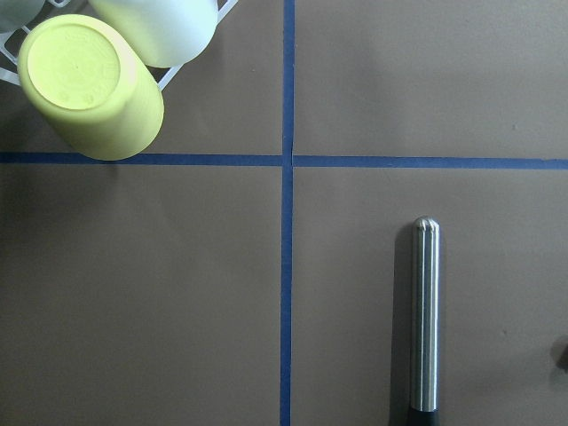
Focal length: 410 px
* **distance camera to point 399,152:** 372 mm
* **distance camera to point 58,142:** 363 mm
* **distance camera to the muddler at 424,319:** 371 mm
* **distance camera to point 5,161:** 363 mm
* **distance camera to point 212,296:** 377 mm
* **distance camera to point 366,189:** 374 mm
